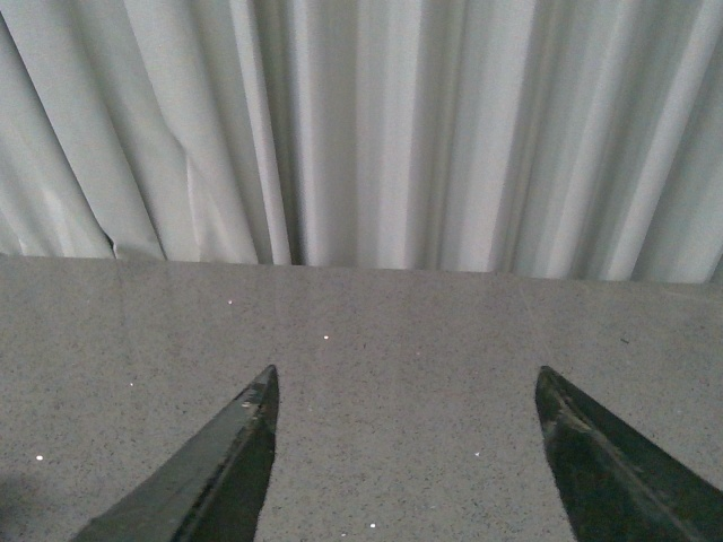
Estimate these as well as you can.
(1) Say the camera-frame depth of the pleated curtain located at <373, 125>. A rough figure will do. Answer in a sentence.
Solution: The range from the camera to the pleated curtain located at <373, 125> is 64 cm.
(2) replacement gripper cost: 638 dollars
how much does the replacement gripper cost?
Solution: 638 dollars
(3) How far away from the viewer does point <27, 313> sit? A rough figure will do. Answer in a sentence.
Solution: The scene depth at point <27, 313> is 61 cm.
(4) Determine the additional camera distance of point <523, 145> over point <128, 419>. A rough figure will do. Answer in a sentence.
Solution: Depth-wise, point <523, 145> exceeds point <128, 419> by 18 cm.
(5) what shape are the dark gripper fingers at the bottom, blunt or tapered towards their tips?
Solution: tapered towards the tips
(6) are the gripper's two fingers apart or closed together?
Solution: apart
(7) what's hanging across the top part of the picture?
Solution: a pale grey curtain
